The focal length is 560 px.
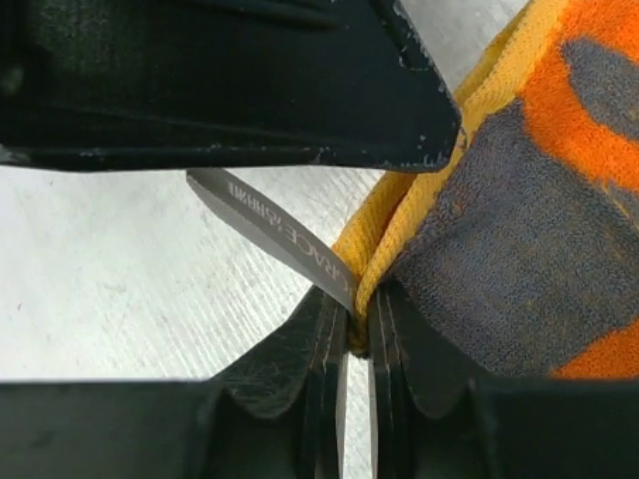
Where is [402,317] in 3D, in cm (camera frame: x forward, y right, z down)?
(10.7, 1.6, 1.5)

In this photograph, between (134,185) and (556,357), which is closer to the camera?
(556,357)

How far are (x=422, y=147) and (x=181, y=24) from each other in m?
0.046

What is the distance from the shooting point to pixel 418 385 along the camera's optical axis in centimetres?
7.4

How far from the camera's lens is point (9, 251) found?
0.950ft

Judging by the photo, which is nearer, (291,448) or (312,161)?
(291,448)

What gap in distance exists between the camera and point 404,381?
0.251 feet

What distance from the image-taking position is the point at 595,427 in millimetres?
30

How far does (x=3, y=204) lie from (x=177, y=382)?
298 millimetres

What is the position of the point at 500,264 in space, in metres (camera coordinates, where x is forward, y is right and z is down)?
(0.155, 0.051, 0.007)

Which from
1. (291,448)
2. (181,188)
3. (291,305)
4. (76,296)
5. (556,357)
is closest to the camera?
(291,448)

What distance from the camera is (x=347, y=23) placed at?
8.4cm

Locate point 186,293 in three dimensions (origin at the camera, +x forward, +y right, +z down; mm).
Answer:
(233, -54, 22)

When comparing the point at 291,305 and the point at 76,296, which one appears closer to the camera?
the point at 291,305

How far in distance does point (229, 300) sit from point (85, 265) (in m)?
0.083

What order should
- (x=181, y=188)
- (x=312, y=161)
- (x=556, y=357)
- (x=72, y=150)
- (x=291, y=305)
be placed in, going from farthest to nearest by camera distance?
(x=181, y=188) → (x=291, y=305) → (x=556, y=357) → (x=312, y=161) → (x=72, y=150)

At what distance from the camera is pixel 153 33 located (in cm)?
7.4

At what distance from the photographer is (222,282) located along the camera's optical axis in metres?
0.223

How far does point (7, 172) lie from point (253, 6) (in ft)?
0.841

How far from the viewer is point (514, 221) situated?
152mm

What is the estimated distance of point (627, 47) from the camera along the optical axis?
0.436ft

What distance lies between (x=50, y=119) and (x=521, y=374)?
0.442 ft

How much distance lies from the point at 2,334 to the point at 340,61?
0.277 m
